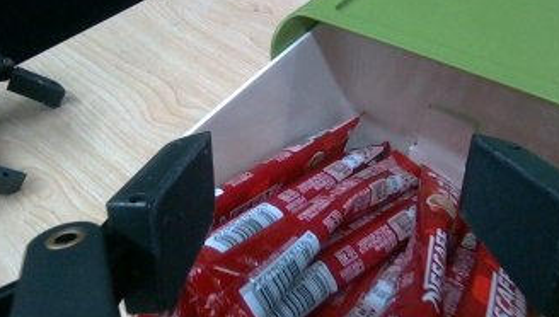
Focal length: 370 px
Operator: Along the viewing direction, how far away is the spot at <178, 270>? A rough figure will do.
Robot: about 8 centimetres
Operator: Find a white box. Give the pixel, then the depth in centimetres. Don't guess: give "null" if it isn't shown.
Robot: <282, 97>, 17 centimetres
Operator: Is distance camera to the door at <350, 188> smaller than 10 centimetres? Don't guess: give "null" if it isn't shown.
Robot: null
